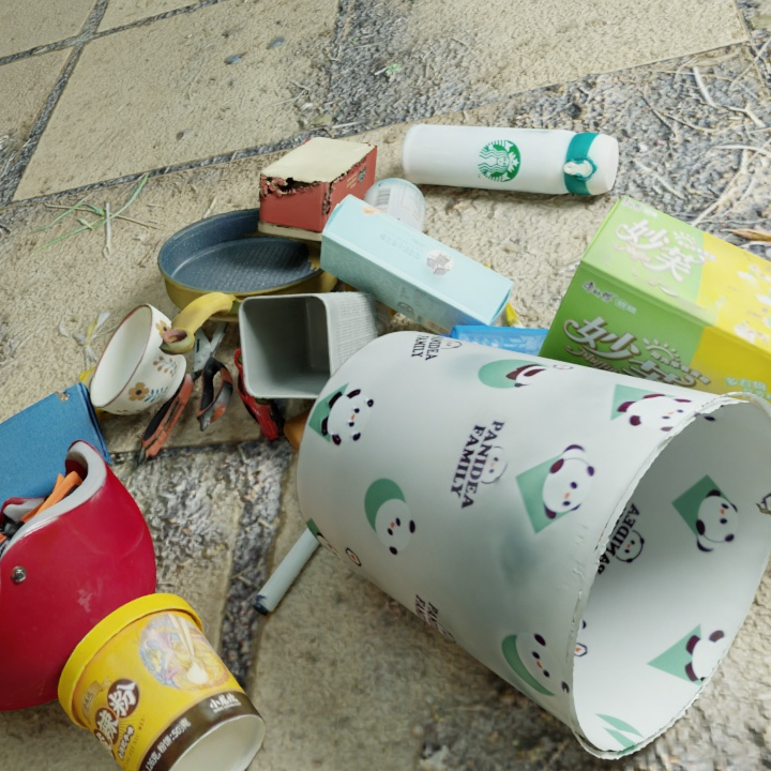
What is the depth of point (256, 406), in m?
0.927
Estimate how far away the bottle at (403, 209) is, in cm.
99.6
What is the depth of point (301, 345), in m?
0.850
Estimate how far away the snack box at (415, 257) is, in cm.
89.8
